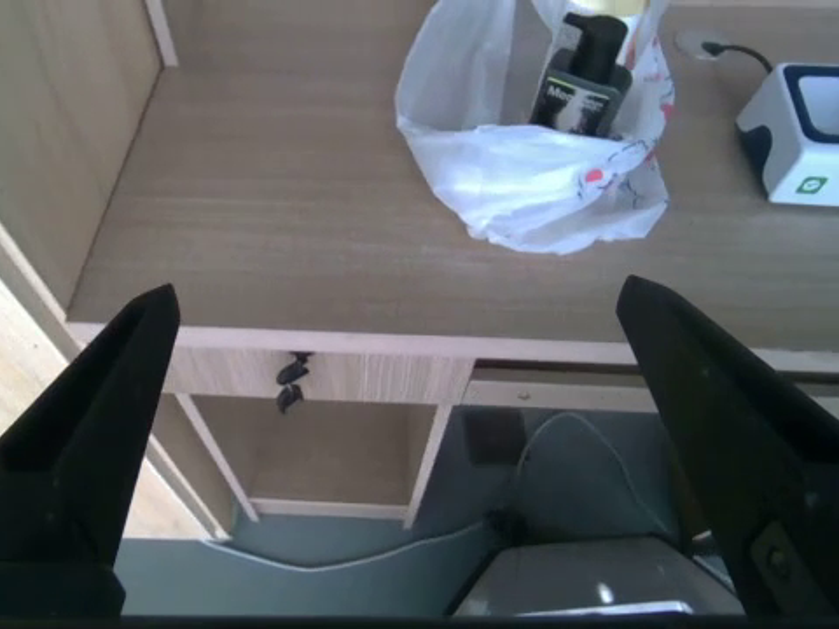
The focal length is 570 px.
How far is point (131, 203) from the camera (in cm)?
50.2
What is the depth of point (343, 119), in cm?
57.1
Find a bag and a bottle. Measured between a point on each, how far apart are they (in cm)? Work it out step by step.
Bag: pixel (549, 191), depth ~ 42.9 cm
Bottle: pixel (584, 84), depth ~ 44.3 cm
Gap in the image plane ~ 9.3 cm
Depth gap = 44.3 - 42.9 = 1.4 cm
Distance = sqrt(gap in the image plane**2 + depth gap**2) = sqrt(9.3**2 + 1.4**2) = 9.4 cm
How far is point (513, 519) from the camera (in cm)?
106.0
